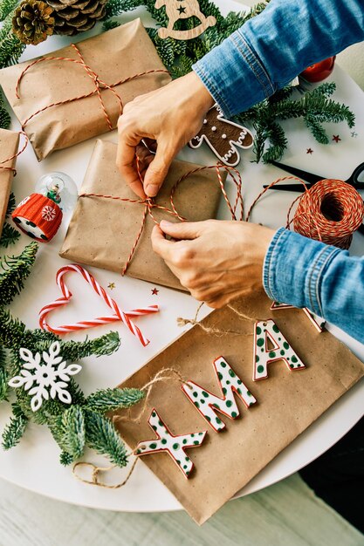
Prompt: How far does the camera sit from the kraft paper wrapped gift near (x=124, y=219)?
Response: 1.147 metres

Prompt: How much farther away does point (x=28, y=141) sit than point (x=354, y=318)?
Response: 0.174 metres

Prompt: What's the spatial distance between the white snowflake ornament near (x=44, y=376) and the kraft paper wrapped gift near (x=124, y=219)?
Response: 0.240 metres

Prompt: Please identify which of the blue denim cuff near (x=297, y=269) and point (x=216, y=11) is nearest the camera.
Response: the blue denim cuff near (x=297, y=269)

Prompt: how far away is the white snowflake ornament near (x=44, y=376) from the camera in this shot
Response: 1.086 metres

Prompt: Depth reading at point (x=241, y=342)?
Response: 1.124 metres

